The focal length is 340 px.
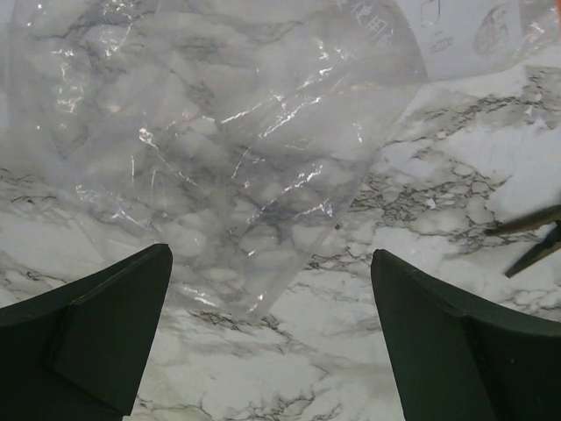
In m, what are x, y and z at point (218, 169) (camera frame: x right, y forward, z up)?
(-0.043, 0.230, 0.030)

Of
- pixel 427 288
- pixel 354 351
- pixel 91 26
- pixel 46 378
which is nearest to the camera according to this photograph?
pixel 46 378

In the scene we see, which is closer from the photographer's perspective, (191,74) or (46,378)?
(46,378)

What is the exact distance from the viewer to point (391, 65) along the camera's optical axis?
215 millimetres

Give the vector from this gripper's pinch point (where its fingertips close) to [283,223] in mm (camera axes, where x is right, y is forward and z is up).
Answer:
(7, 93, 13)

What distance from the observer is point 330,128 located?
0.737 feet

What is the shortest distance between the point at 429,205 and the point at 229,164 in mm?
143

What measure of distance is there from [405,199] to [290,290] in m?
0.11

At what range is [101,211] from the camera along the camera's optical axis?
0.23m

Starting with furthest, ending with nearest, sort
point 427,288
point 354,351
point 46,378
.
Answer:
1. point 354,351
2. point 427,288
3. point 46,378

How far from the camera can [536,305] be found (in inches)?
10.64

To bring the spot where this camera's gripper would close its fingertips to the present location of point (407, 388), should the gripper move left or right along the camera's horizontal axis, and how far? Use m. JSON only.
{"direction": "right", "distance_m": 0.046}

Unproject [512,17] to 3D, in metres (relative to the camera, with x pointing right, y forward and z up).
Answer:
(0.141, 0.209, 0.121)

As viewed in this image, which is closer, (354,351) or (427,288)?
(427,288)

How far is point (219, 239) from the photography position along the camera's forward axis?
0.24m

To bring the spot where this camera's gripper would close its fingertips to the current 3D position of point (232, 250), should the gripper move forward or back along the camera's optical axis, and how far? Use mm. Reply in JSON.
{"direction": "forward", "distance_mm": 98}

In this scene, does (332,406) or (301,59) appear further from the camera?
(332,406)

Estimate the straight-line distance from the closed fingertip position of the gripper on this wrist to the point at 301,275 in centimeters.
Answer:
11.1

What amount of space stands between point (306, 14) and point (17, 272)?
26.5 cm

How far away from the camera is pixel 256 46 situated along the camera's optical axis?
209 mm

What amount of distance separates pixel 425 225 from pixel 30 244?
0.28 m

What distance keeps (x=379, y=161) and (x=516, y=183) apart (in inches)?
3.99

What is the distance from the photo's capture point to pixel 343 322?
26.8 centimetres

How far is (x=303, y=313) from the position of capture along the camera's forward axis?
0.26m

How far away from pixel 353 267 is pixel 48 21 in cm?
25.1

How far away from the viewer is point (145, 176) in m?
0.23

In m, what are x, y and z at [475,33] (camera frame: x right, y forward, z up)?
(0.120, 0.211, 0.112)
